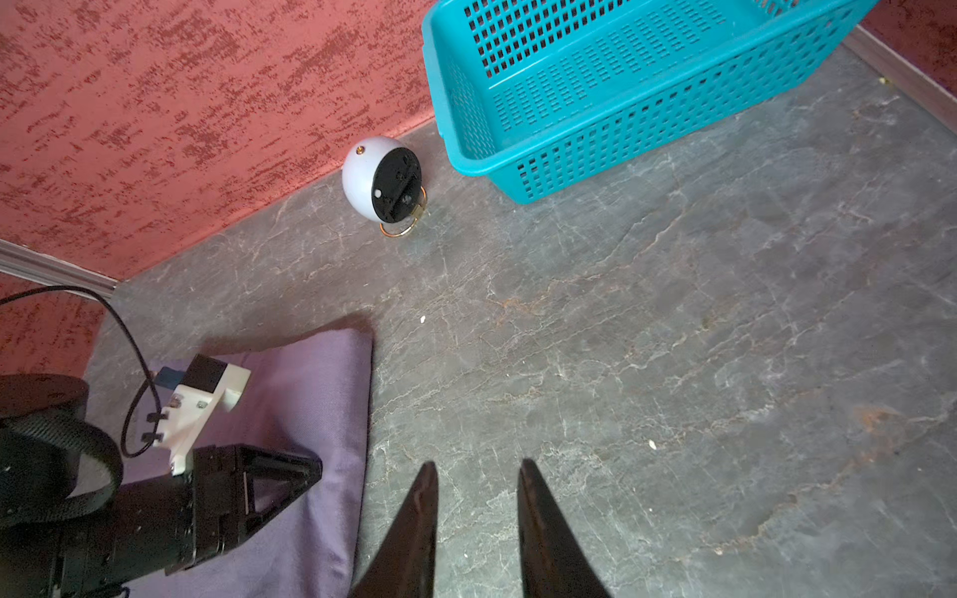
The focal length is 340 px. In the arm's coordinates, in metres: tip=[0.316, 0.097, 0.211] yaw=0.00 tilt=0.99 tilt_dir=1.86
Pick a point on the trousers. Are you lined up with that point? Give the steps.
Trousers: pixel (316, 394)
Where the gripper would land if it went straight down: (576, 477)
Gap right in the picture: about -0.253 m
Gap up in the picture: about 0.071 m
Picture right, in the arm's axes = (cos(yaw), sin(yaw)) = (cos(0.00), sin(0.00)) = (1.000, 0.000)
Picture up, in the arm's axes = (-sin(yaw), cos(yaw)) = (0.000, 1.000)
Move = gap right * picture right + gap up * picture up = -0.253 * (1.000, 0.000) + 0.071 * (0.000, 1.000) = (-0.253, 0.071) m
Target = tip + move = (0.316, 0.097) + (-0.253, 0.071) = (0.063, 0.168) m
Distance to move = sqrt((-0.253)^2 + 0.071^2) = 0.263 m
Lined up (within 0.02 m)? 0.263 >= 0.02, so no
